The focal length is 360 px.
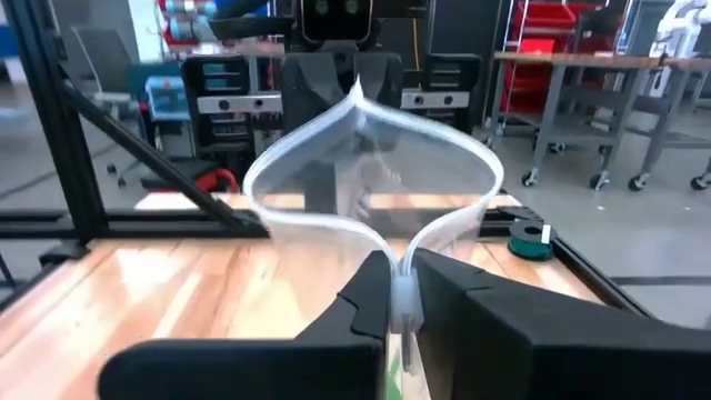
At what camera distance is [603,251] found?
6.415 ft

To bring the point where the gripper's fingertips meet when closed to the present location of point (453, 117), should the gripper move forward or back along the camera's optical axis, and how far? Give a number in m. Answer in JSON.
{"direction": "forward", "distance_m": 0.135}

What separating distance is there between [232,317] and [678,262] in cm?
235.1

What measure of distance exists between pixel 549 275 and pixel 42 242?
0.753 metres

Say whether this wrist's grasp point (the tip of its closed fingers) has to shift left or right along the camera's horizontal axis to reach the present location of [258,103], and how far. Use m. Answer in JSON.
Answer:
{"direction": "left", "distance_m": 0.072}

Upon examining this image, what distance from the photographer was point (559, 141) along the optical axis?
9.382 ft

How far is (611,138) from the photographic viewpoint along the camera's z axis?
2.794 m

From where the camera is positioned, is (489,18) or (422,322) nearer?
(422,322)

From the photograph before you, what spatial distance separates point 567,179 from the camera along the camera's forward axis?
299.3 cm

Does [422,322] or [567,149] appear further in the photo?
[567,149]

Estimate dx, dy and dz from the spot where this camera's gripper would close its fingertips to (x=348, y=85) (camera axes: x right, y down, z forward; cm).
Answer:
(-1.6, -9.0, 11.1)

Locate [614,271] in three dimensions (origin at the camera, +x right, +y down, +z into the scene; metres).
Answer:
(1.290, 0.348, 1.784)

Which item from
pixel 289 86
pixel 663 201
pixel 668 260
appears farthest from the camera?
pixel 663 201

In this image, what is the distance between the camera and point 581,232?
215.4 centimetres

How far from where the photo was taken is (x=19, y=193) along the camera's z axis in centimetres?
244.2

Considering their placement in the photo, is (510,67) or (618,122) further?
(510,67)

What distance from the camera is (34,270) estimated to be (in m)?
0.483

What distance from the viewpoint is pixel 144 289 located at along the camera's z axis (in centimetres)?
45.1

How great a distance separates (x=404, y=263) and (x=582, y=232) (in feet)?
8.087

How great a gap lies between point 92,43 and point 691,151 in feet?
15.839

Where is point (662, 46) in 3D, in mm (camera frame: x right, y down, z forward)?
(2175, -1112, 2539)

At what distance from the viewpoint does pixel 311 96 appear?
193 millimetres

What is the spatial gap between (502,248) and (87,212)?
642 millimetres

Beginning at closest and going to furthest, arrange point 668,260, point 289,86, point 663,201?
point 289,86
point 668,260
point 663,201

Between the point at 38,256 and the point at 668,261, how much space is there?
250.7cm

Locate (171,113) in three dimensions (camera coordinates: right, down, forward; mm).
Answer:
(-1198, -568, 2302)

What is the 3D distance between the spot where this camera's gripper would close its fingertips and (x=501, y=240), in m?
0.531
